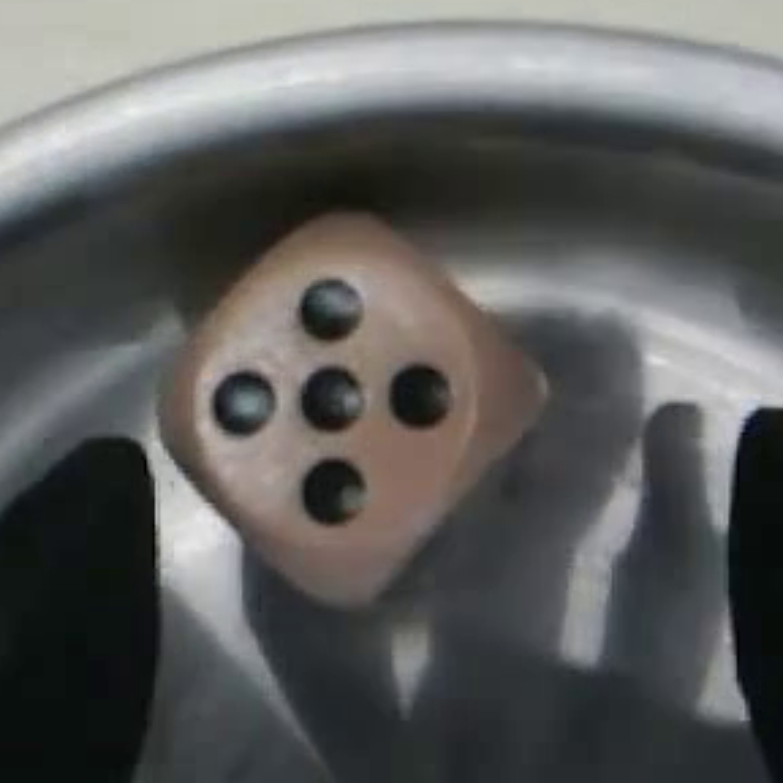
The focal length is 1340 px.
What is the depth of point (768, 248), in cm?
13.3
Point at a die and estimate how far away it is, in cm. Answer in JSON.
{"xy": [346, 392], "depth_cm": 12.2}
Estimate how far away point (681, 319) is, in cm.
14.7
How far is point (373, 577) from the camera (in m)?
0.122
